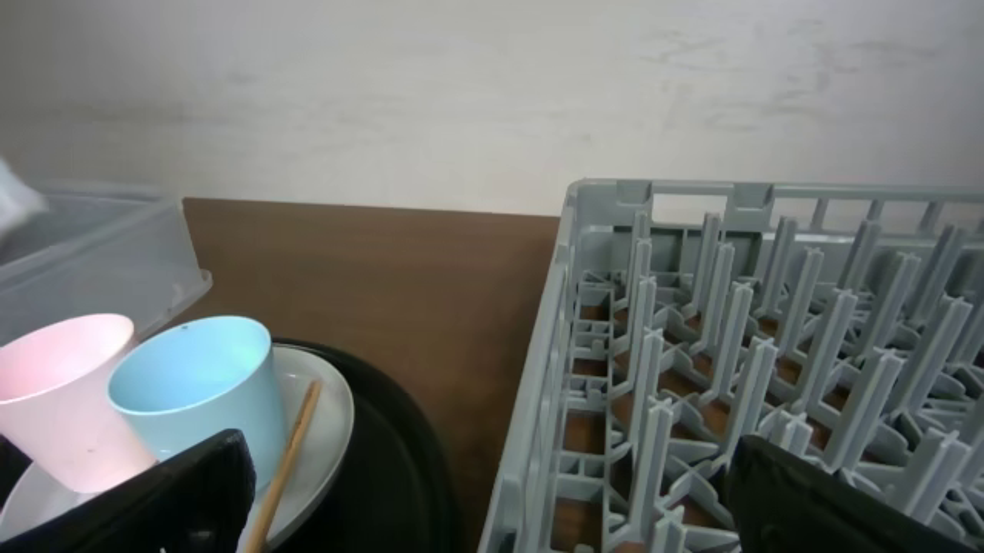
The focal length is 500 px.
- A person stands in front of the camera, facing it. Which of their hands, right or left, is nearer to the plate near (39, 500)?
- Right
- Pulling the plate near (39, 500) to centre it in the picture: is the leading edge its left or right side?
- Right
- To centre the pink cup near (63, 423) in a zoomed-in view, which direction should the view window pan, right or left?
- Left
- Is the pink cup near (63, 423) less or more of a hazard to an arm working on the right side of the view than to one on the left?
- Less
